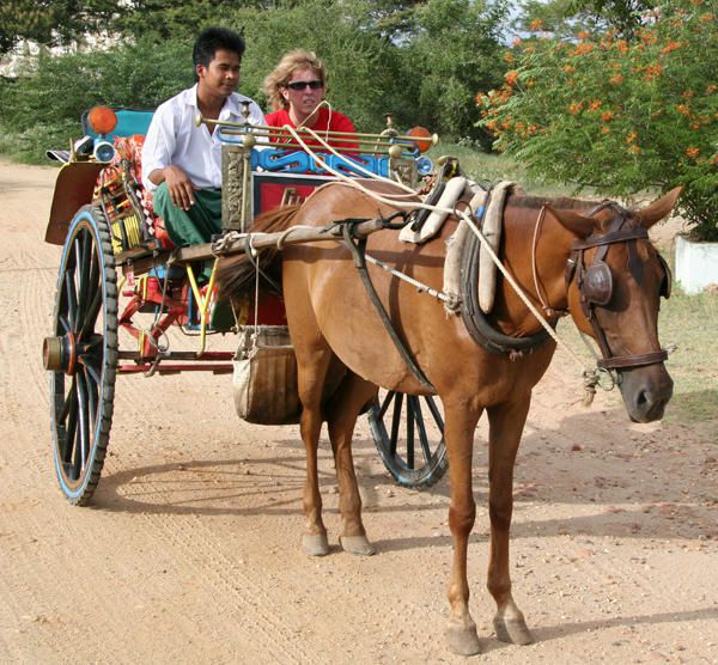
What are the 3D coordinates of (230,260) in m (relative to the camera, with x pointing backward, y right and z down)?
(-5.20, -0.67, -0.38)

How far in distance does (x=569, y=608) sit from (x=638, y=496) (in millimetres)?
1654

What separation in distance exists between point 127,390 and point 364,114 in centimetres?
1664

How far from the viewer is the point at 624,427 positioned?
7.23 meters

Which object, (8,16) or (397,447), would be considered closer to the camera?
(397,447)

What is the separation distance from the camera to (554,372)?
28.2ft

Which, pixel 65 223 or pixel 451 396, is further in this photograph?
pixel 65 223

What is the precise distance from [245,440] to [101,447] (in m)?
1.84

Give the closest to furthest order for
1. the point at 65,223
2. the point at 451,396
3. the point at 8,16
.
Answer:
the point at 451,396
the point at 65,223
the point at 8,16

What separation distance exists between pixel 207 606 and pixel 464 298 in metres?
1.84

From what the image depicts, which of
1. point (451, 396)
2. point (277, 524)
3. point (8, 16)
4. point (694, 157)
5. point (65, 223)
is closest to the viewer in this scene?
point (451, 396)

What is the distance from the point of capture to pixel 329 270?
477cm

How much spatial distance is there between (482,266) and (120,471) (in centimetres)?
340

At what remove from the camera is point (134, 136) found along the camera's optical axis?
19.6ft

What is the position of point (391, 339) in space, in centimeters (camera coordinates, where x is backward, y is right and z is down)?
(-435, 14, 3)

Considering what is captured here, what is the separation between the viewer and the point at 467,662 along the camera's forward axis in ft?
13.1

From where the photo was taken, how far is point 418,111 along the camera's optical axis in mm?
25609

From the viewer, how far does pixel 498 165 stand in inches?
829

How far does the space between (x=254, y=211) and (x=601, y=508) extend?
2.61 m

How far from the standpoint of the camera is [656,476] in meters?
6.27

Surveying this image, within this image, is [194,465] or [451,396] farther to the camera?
[194,465]

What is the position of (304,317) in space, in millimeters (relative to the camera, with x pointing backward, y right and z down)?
(-5098, -279, -77)

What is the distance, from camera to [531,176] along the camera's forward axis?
11953 millimetres
